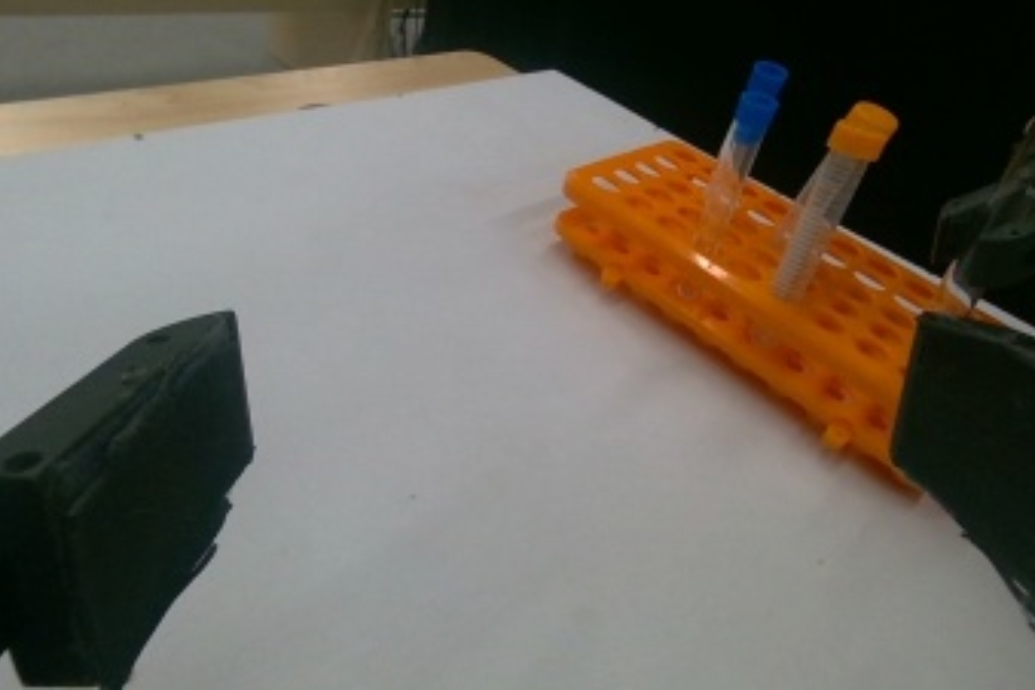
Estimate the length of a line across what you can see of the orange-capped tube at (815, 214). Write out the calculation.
Actual size ~ 9.4 cm
Opposite edges: (774, 287), (878, 104)
Apparent size = sqrt((878 - 774)**2 + (287 - 104)**2) = 210 px
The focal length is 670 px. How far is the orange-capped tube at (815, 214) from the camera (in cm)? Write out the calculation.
Distance = focal length * actual size / apparent size = 670 * 9.4 / 210 = 30.0 cm
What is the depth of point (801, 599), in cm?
25.0
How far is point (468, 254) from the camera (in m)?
0.372
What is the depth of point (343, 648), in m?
0.198
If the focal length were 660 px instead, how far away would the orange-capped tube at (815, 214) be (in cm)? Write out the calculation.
Distance = focal length * actual size / apparent size = 660 * 9.4 / 210 = 29.5 cm
